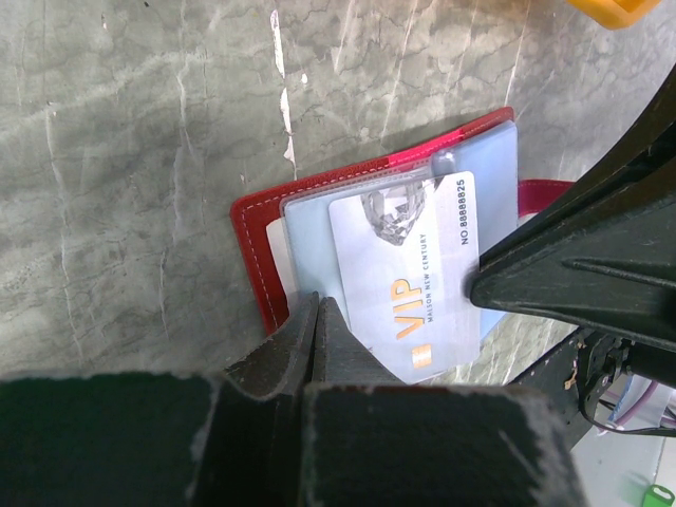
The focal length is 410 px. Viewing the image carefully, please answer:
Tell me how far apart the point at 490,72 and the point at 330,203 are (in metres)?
0.116

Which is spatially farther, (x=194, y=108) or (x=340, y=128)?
(x=340, y=128)

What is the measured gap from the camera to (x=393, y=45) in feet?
0.511

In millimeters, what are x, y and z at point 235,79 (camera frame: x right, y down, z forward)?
(-30, -52, 122)

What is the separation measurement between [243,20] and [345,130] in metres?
0.049

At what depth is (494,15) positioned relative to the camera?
0.188 meters

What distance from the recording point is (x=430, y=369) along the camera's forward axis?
0.576 ft

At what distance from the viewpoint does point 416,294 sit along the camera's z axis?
0.522 ft

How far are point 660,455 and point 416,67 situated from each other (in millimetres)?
855

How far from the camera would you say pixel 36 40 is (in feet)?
0.305

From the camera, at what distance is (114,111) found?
10.5cm

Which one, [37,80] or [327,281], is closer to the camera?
[37,80]

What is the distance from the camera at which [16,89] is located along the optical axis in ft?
0.303

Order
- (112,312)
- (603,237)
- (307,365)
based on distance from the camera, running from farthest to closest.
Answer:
(603,237) > (112,312) > (307,365)

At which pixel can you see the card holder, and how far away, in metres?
(259,227), 0.134 metres

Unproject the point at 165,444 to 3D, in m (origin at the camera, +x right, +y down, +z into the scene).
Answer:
(-0.013, 0.014, 0.031)

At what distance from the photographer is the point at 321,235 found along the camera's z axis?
142 millimetres

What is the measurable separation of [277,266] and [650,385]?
0.549 m
